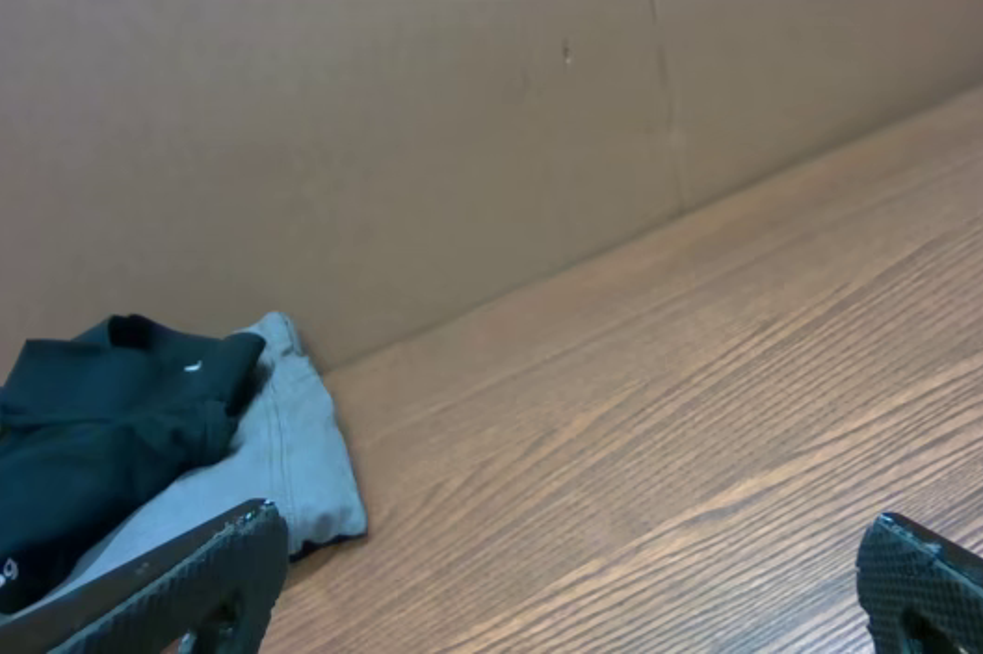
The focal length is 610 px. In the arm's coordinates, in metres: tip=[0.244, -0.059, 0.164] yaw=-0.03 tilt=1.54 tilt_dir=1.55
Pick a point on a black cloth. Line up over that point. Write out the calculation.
Black cloth: pixel (116, 405)
Going straight down, the gripper lands: below the image
Offset right in the image: about -0.326 m
Offset up in the image: about 0.241 m
Image right, in the arm's axes = (cos(yaw), sin(yaw)) = (cos(-0.03), sin(-0.03)) = (1.000, -0.030)
Image up, in the arm's axes = (-sin(yaw), cos(yaw)) = (0.030, 1.000)
Move = offset right * image right + offset up * image up = -0.326 * (1.000, -0.030) + 0.241 * (0.030, 1.000) = (-0.319, 0.251) m
Target = tip + move = (0.244, -0.059) + (-0.319, 0.251) = (-0.075, 0.192) m
Length of the move = sqrt((-0.319)^2 + 0.251^2) = 0.406 m
Lined up already (within 0.02 m)? 0.406 >= 0.02, so no
